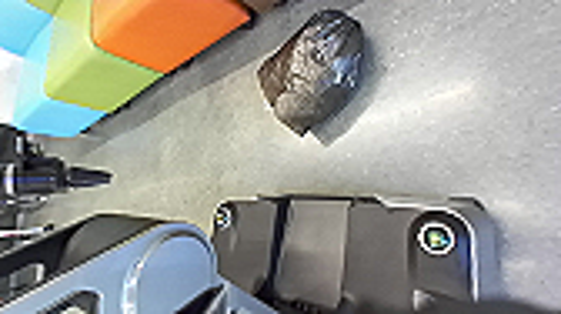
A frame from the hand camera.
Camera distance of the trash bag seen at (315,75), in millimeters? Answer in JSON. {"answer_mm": 863}
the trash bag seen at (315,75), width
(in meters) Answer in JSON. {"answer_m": 0.333}
